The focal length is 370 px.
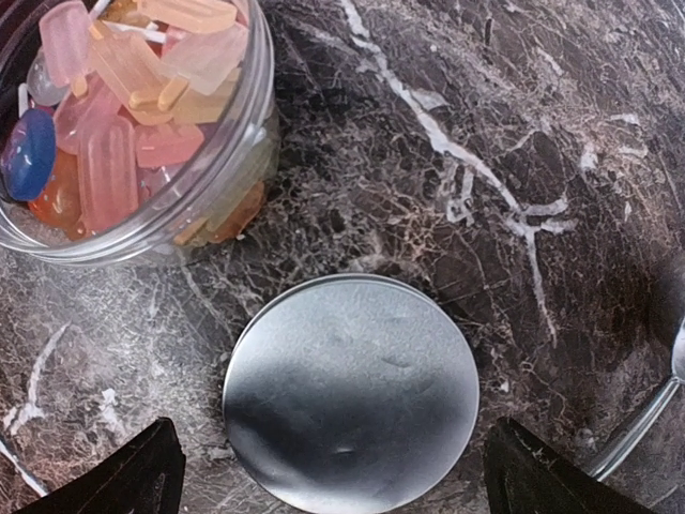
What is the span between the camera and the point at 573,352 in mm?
122

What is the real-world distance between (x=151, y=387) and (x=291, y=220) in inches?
3.05

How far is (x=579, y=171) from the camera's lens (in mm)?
125

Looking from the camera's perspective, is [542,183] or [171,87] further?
[542,183]

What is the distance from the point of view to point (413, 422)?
0.346ft

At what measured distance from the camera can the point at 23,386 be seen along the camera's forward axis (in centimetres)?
11.1

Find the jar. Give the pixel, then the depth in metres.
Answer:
(139, 129), 0.069 metres

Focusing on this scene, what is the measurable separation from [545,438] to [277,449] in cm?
10.6

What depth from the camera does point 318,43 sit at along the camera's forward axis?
123mm

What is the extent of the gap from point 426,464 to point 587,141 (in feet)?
0.469

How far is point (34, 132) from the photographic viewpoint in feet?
0.206

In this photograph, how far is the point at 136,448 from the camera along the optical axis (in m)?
0.073

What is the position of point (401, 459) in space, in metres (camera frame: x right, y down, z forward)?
(0.022, 0.065, 0.105)

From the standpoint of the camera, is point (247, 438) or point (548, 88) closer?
point (247, 438)

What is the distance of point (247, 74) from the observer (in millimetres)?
70

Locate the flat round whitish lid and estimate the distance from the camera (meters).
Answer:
(351, 391), 0.105 meters

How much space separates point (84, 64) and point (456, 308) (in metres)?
0.133

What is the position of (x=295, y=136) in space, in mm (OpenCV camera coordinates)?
(-12, -41, 120)

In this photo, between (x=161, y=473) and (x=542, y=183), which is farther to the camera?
(x=542, y=183)
